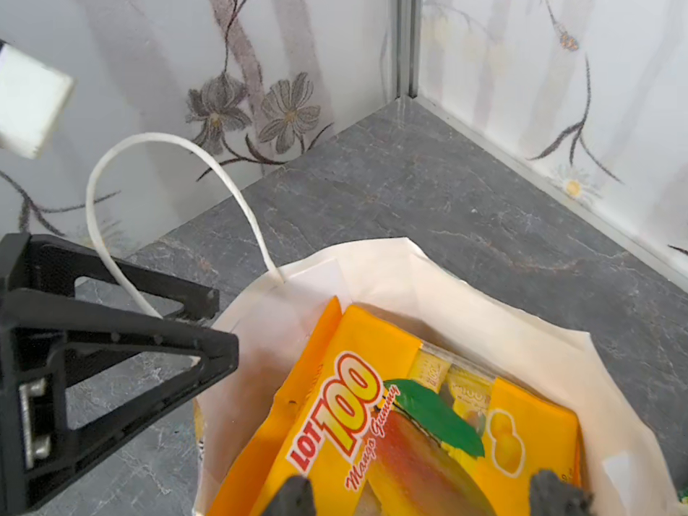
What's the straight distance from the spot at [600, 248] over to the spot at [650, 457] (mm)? I'd say 432mm.
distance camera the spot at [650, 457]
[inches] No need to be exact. Roughly 7in from the viewpoint.
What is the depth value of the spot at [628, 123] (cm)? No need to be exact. The depth is 52cm.
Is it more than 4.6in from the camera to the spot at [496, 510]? yes
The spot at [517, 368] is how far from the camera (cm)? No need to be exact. 29cm from the camera.
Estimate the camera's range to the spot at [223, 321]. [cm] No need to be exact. Roughly 27cm.
